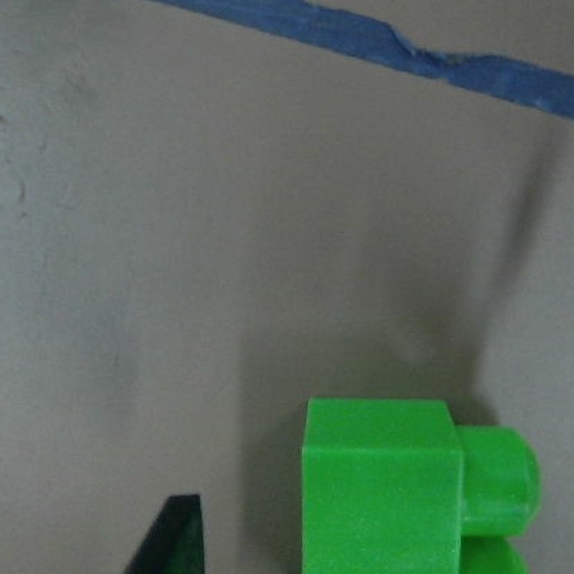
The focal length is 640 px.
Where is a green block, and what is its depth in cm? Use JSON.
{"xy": [400, 482], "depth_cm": 14.7}
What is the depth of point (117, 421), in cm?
18.0
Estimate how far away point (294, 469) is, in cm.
18.2
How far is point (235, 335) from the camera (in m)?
0.17
